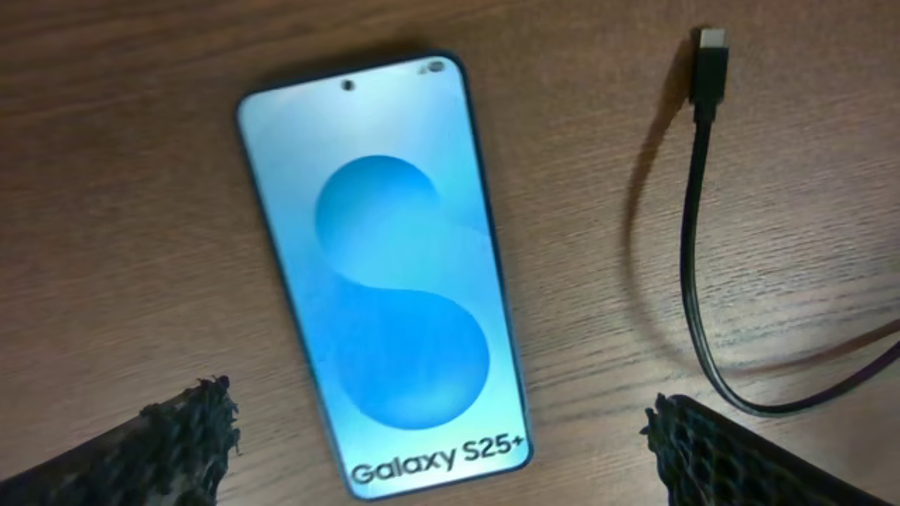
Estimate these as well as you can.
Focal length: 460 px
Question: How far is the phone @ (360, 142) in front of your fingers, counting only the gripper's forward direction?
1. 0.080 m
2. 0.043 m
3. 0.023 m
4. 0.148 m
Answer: 1.

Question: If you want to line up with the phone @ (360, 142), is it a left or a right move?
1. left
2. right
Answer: 1.

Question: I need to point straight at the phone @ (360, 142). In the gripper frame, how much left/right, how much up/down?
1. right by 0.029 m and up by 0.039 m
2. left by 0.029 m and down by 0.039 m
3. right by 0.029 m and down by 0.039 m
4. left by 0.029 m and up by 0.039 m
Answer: 4.

